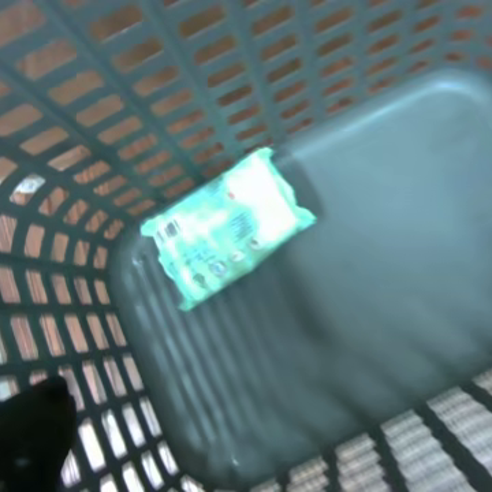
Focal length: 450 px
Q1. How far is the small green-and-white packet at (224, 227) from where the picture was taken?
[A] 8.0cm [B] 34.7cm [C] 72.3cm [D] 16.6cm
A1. [B] 34.7cm

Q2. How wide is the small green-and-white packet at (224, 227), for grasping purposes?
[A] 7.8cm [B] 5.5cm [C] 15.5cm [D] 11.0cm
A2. [A] 7.8cm

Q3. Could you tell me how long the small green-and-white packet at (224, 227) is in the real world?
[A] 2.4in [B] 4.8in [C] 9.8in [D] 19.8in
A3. [B] 4.8in

